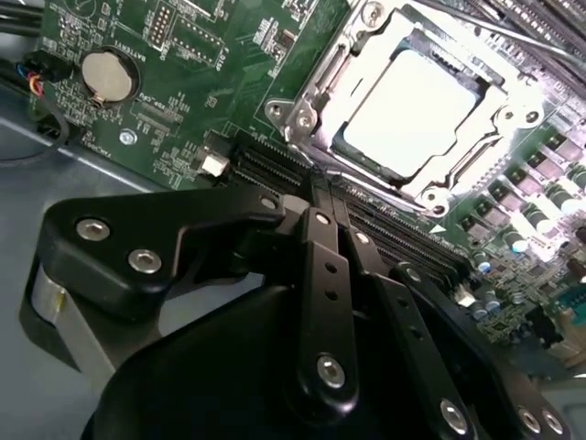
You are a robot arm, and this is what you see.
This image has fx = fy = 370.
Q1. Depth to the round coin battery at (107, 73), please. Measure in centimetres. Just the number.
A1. 14.6

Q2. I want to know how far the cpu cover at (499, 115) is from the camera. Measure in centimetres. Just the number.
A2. 14.7

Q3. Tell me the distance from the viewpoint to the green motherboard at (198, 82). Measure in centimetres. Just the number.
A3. 15.2

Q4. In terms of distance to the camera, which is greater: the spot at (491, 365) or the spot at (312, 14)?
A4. spot at (312, 14)

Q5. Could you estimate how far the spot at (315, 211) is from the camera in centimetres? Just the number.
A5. 12.1

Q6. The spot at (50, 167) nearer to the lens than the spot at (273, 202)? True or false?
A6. False.

